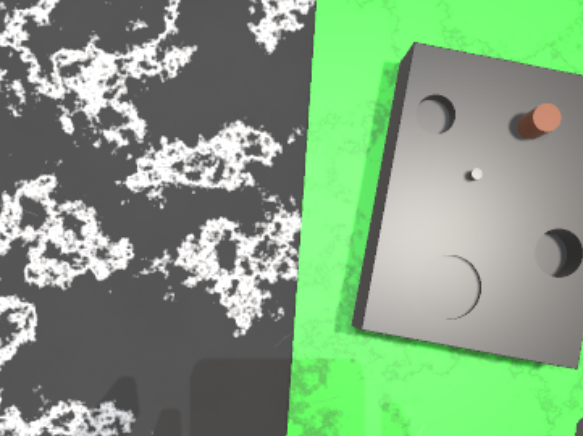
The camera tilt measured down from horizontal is 85°.
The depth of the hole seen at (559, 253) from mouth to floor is 22mm.
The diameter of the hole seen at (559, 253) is 24mm.
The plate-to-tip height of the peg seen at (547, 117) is 23mm.
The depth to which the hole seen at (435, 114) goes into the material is 12mm.
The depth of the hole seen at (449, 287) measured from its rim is 4mm.
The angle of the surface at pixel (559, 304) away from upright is 90°.
